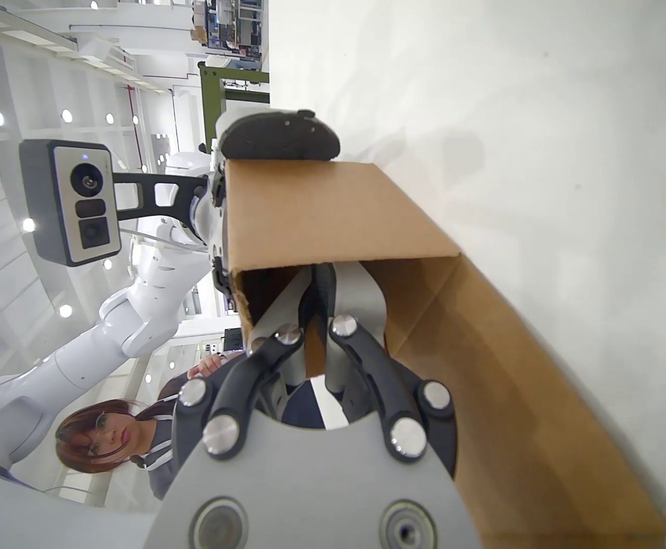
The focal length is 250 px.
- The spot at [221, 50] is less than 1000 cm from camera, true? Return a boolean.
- True
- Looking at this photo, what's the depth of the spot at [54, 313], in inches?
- 153.2 in.
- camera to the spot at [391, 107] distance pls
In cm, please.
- 12.2 cm.
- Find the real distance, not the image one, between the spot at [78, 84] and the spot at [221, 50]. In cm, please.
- 279.4 cm.
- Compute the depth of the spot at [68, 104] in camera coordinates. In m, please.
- 4.087 m.
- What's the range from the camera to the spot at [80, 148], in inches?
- 5.3 in.
